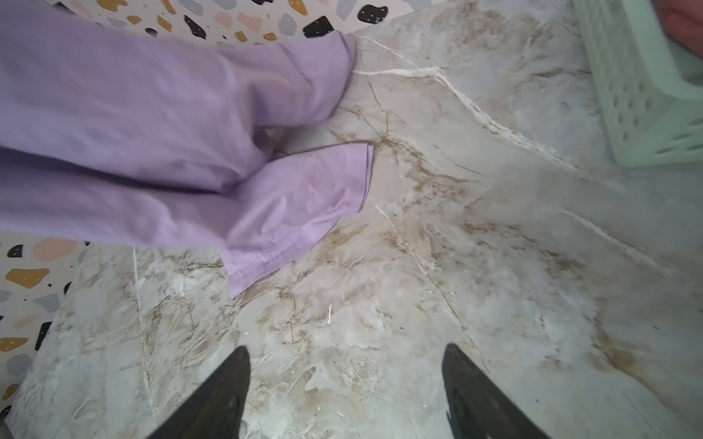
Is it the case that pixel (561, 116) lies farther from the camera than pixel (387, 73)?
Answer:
No.
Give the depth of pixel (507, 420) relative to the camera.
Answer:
2.4 inches.
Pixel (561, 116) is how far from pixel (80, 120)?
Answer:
15.3 inches.
